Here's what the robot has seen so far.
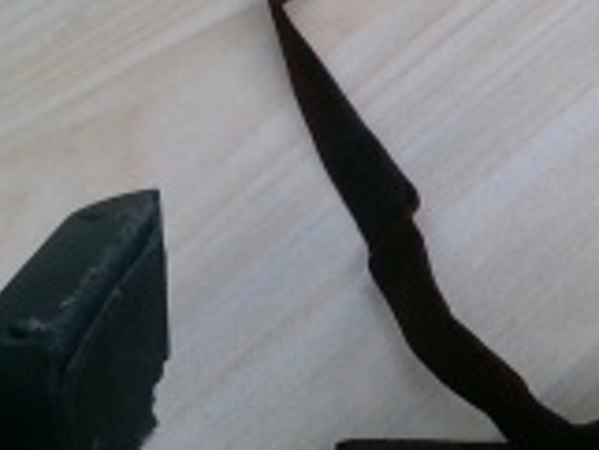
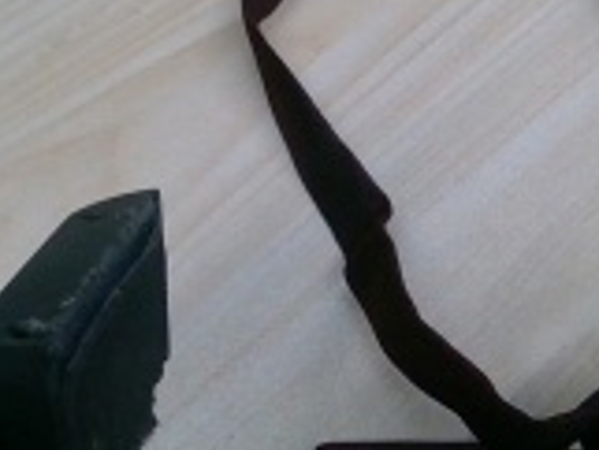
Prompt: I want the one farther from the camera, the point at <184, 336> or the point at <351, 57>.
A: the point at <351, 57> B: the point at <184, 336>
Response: A

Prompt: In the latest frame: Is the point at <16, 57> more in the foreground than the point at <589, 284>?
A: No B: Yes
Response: A

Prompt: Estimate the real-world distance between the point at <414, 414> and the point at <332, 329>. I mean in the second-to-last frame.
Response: 2.2cm

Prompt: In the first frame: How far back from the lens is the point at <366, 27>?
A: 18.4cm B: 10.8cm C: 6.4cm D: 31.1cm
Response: A

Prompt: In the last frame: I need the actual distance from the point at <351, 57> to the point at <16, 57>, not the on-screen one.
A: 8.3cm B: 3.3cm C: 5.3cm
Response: A

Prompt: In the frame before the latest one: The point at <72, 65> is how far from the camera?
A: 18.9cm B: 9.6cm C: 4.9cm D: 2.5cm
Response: A

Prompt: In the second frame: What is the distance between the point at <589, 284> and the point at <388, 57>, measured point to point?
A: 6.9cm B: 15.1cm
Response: A

